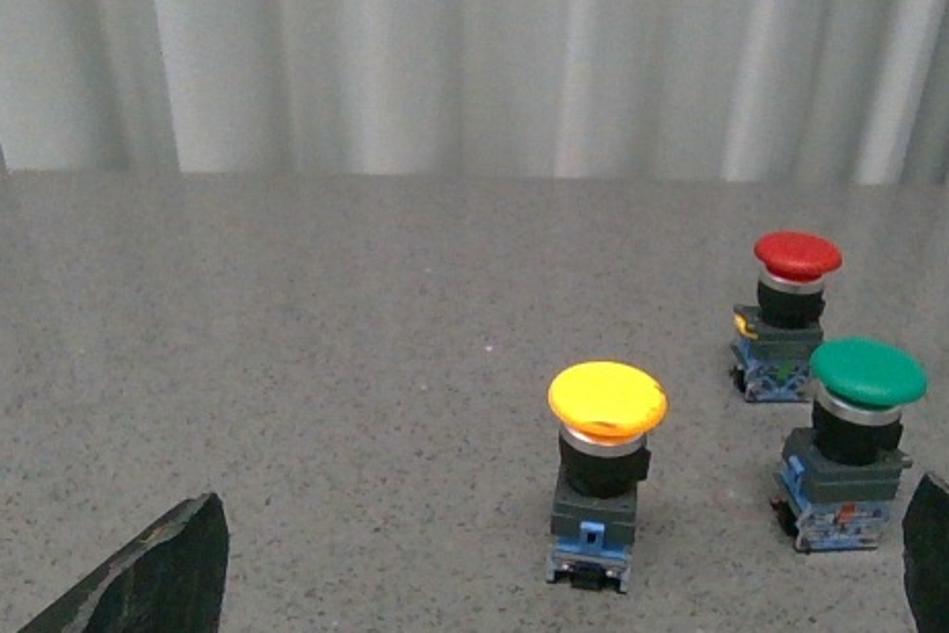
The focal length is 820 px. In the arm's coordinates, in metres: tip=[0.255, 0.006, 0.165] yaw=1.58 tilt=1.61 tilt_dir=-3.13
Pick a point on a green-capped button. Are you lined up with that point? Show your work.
Green-capped button: at (851, 440)
Going straight down, the gripper lands: below the picture
Gap right in the picture ≈ 0.123 m
Gap up in the picture ≈ 0.154 m
Picture right, in the arm's axes = (cos(yaw), sin(yaw)) = (cos(1.58), sin(1.58)) = (-0.009, 1.000)
Picture up, in the arm's axes = (-sin(yaw), cos(yaw)) = (-1.000, -0.009)
Move = gap right × picture right + gap up × picture up = 0.123 × (-0.009, 1.000) + 0.154 × (-1.000, -0.009) = (-0.155, 0.122) m
New position = tip + move = (0.255, 0.006) + (-0.155, 0.122) = (0.100, 0.128) m
Distance to move = √((-0.155)² + 0.122²) = 0.197 m
Lined up (within 0.02 m)? 0.197 ≥ 0.02, so no
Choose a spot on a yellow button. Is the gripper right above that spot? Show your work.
Yellow button: at (604, 471)
Going straight down, the gripper lands: below the picture
Gap right in the picture ≈ 0.034 m
Gap up in the picture ≈ 0.134 m
Picture right, in the arm's axes = (cos(yaw), sin(yaw)) = (cos(1.58), sin(1.58)) = (-0.009, 1.000)
Picture up, in the arm's axes = (-sin(yaw), cos(yaw)) = (-1.000, -0.009)
Move = gap right × picture right + gap up × picture up = 0.034 × (-0.009, 1.000) + 0.134 × (-1.000, -0.009) = (-0.134, 0.033) m
New position = tip + move = (0.255, 0.006) + (-0.134, 0.033) = (0.121, 0.039) m
Distance to move = √((-0.134)² + 0.033²) = 0.138 m
Lined up (within 0.02 m)? 0.138 ≥ 0.02, so no
